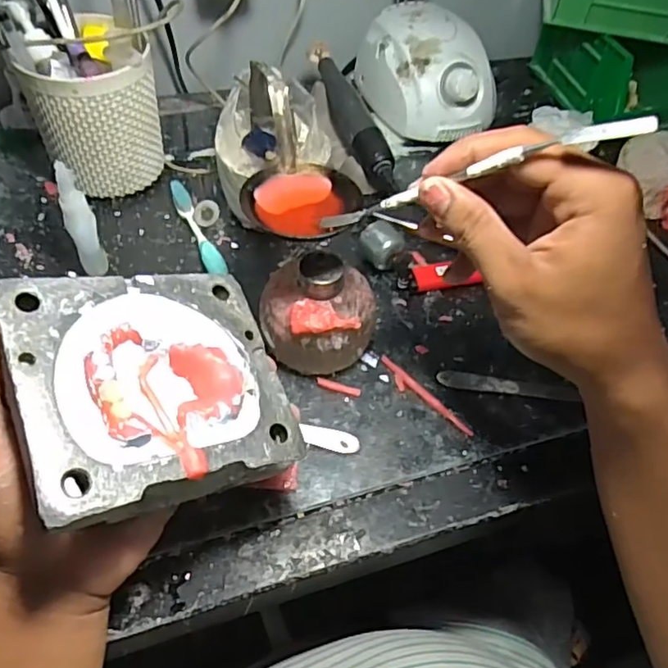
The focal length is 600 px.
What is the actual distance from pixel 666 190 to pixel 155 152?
16.90 inches

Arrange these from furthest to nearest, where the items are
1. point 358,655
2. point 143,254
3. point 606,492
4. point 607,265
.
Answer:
point 143,254
point 358,655
point 606,492
point 607,265

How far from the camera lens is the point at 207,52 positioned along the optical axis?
61.1 centimetres

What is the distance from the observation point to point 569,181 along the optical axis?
0.257m

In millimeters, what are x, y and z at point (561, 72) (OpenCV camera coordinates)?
(238, -274, 625)

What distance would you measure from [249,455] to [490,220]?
0.160 m

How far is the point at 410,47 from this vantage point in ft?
1.780

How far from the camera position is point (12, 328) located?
26.3 centimetres

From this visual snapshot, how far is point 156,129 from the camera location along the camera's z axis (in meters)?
0.484

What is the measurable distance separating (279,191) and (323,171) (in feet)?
0.106

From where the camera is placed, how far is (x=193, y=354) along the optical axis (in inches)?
11.97

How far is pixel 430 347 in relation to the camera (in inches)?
16.71

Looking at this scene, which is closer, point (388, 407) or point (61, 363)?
point (61, 363)

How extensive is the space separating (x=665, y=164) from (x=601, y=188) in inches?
12.70

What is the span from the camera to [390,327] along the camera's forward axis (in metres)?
0.438

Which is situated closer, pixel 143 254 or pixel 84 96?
pixel 84 96

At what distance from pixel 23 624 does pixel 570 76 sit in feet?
2.118

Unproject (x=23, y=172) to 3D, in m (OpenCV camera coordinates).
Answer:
(-0.262, -0.136, 0.507)

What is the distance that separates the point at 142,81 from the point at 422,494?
1.149ft

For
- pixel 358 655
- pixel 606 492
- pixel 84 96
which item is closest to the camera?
pixel 606 492

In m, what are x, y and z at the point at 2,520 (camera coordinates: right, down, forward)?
(-0.138, 0.077, 0.251)

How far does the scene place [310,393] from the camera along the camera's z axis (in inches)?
15.53

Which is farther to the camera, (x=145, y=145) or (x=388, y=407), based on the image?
(x=145, y=145)
